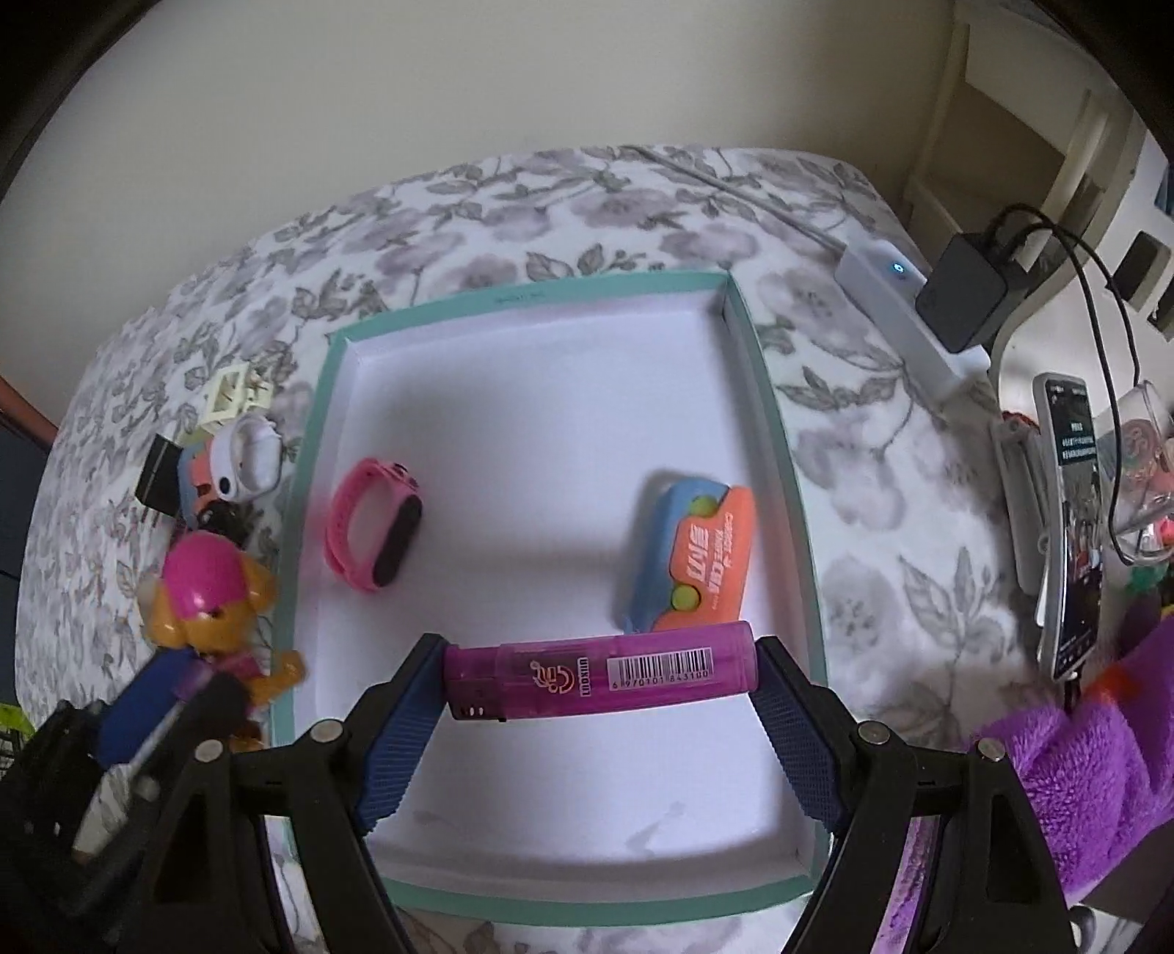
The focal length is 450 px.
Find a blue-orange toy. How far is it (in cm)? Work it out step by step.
Pixel: (698, 561)
Opposite edges: (643, 550), (748, 572)
Size in pixels = √((748 - 643)² + (572 - 550)²) = 107 px
Physical size ≈ 4.2 cm
Depth = focal length · physical size / size in pixels = 450 · 4.2 / 107 = 17.7 cm
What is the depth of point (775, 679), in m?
0.09
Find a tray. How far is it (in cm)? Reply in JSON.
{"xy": [771, 410], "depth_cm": 18.3}
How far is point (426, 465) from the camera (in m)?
0.21
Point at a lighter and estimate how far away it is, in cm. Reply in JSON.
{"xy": [600, 668], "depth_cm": 10.3}
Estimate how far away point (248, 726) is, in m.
0.10
